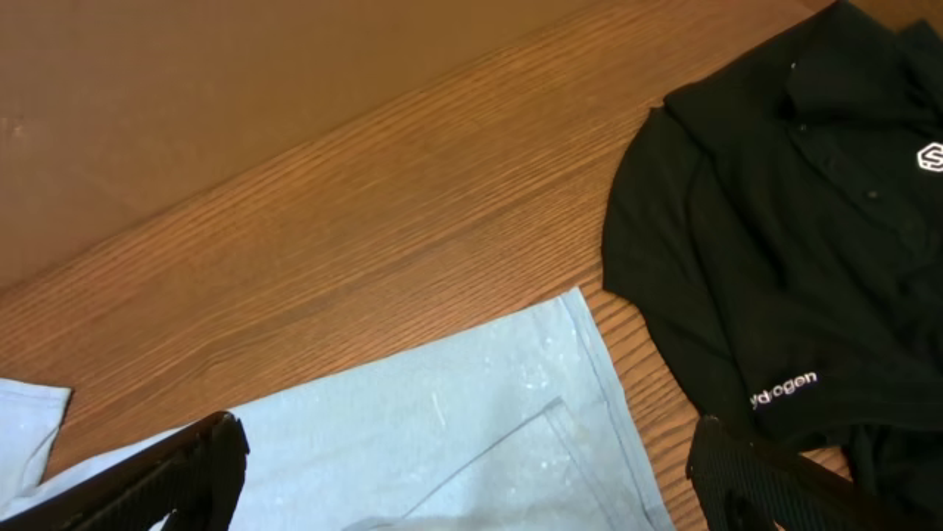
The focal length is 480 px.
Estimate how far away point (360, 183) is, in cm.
44.1
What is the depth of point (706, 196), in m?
0.385
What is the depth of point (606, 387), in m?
0.339
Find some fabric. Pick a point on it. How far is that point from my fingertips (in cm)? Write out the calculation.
Where the fingertips would meet: at (466, 439), depth ≈ 9.5 cm
Fabric: at (469, 434), depth ≈ 33.6 cm
Ahead = object depth - fingertip depth = 33.6 - 9.5 = 24.1 cm
Right of the fingertips ≈ 0.2 cm
Down from the fingertips ≈ 8.5 cm
Straight-line distance = sqrt(ahead^2 + right^2 + down^2) = sqrt(24.1^2 + 0.2^2 + 8.5^2) = 25.6 cm
